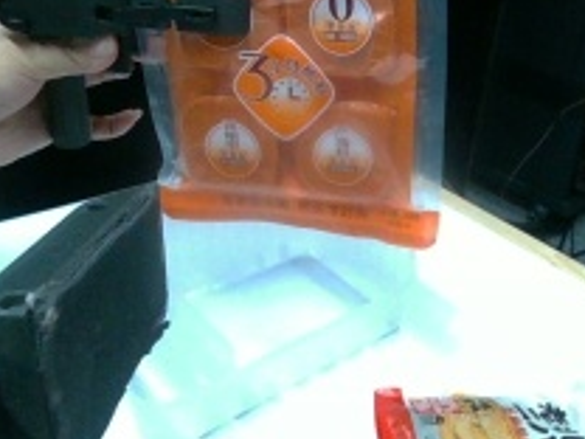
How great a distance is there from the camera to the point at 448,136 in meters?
1.690

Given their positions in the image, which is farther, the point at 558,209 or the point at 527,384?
the point at 558,209

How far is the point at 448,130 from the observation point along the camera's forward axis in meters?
1.682

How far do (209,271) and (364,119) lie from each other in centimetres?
22.5

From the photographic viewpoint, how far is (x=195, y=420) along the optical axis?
15.21 inches

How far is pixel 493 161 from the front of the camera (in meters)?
1.653

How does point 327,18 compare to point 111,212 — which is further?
point 327,18

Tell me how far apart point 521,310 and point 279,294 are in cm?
20.1

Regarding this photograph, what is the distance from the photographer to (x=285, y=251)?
0.547 metres

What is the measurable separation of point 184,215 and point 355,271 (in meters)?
0.180

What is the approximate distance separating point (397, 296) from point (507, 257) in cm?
16.9

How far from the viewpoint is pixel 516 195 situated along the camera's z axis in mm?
1686

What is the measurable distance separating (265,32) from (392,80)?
0.241ft

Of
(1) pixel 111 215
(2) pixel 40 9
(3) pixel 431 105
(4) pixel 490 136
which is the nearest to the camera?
(1) pixel 111 215

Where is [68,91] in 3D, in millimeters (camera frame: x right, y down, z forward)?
(-129, -75, 362)

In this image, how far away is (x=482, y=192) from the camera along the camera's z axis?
173.1 centimetres

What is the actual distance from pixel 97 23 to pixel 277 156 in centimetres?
11.9

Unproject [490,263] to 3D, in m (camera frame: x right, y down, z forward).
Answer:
(0.184, 0.040, 0.558)

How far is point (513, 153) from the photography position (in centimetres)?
161.4

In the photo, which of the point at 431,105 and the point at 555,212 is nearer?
the point at 431,105

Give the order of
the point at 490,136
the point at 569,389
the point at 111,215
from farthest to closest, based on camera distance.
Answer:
1. the point at 490,136
2. the point at 569,389
3. the point at 111,215

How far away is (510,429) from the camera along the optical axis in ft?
1.229

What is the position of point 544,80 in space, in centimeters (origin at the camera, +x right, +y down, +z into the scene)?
(64.4, -35.6, 150.3)
